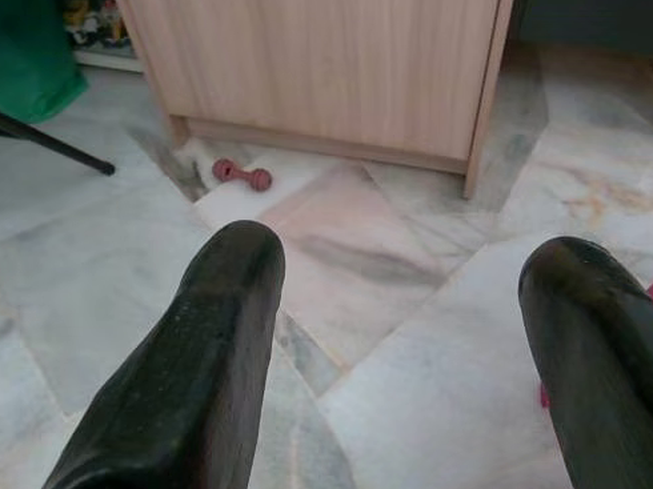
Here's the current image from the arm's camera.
Query: Need depth of the surface at (633, 377) from the camera. (Unit: cm) Number only.
Result: 6.3
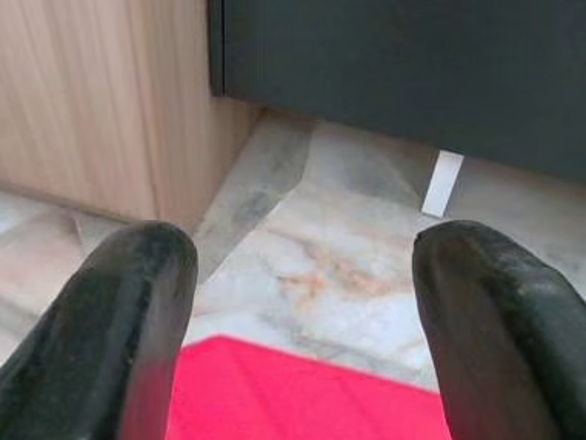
Query: Need depth of the surface at (103, 5) from the camera. (Unit: cm) Number only.
Result: 65.5
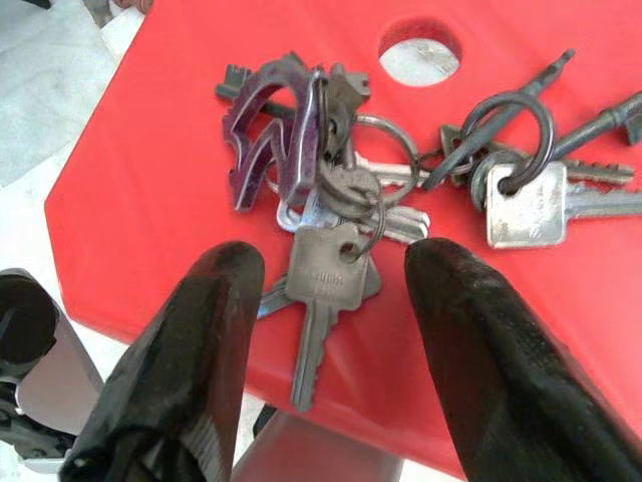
Query: Need depth of the surface at (266, 246) from the camera. (Unit: cm) Number only.
Result: 12.9
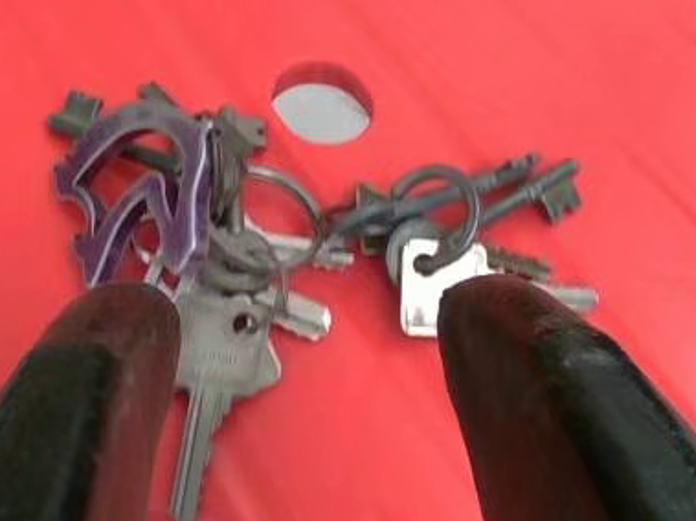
Query: Need depth of the surface at (166, 338) from the camera. (Unit: cm) Number only.
Result: 9.2
